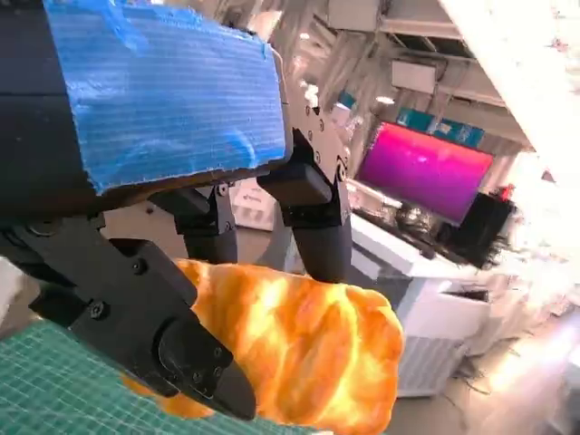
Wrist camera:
Q: Judging by depth only, is point 500,221 nearer to the viewer than the mat @ 45,385? Answer yes or no.
A: No.
Q: Judging by depth only, is point 400,217 nearer to the viewer than point 411,248? Answer yes or no.
A: No.
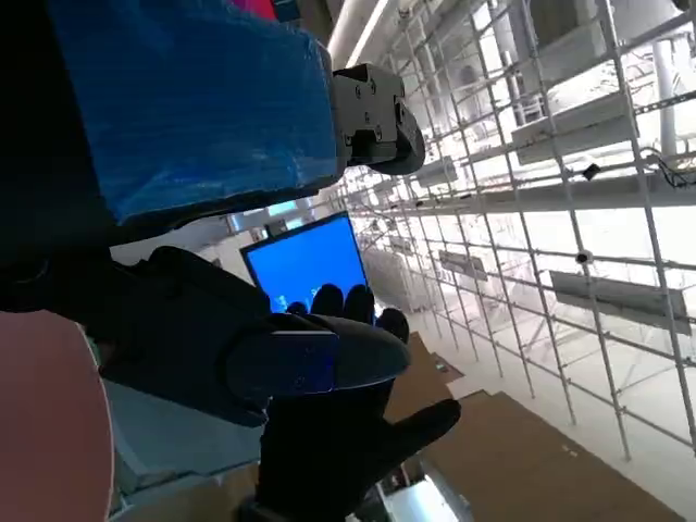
Q: Judging by depth only, is point 621,112 nearer to the viewer than the blue screen @ 309,262? Answer yes or no.
A: No.
Q: Judging by depth only, is point 499,186 nearer to the viewer than point 625,462? Answer yes or no.
A: No.
